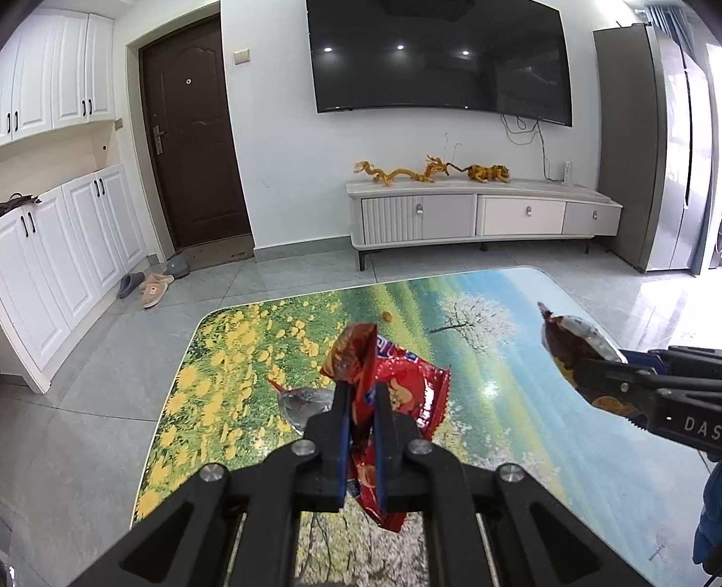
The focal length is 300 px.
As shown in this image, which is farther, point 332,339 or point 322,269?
point 322,269

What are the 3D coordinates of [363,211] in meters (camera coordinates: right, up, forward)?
(0.013, 0.384, 1.357)

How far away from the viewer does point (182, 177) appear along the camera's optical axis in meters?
1.985

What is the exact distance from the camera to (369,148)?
1.473 m

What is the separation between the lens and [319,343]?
0.355 metres

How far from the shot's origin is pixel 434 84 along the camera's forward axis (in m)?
1.253

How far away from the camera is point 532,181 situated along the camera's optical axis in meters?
1.562

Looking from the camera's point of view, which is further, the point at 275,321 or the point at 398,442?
the point at 275,321

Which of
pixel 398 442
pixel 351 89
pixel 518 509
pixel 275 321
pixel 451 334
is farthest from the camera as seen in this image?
pixel 351 89

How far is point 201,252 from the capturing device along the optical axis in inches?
82.19

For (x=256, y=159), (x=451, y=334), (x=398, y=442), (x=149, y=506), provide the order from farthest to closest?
(x=256, y=159) > (x=451, y=334) > (x=149, y=506) > (x=398, y=442)

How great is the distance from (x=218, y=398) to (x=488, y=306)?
0.361m

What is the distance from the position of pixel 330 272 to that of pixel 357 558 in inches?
57.02

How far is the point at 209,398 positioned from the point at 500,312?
38.0 centimetres

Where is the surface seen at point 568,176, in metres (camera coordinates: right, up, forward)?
(1.387, 0.813, 1.534)

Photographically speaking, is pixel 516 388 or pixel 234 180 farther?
pixel 234 180

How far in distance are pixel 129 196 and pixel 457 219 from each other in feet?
7.870

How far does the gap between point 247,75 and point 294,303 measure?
1.515m

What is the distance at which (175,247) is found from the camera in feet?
7.386

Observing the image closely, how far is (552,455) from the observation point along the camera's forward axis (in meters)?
0.191

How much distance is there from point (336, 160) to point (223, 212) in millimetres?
1188

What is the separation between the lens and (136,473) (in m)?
0.601

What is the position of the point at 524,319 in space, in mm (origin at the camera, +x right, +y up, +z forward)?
(218, -33, 353)
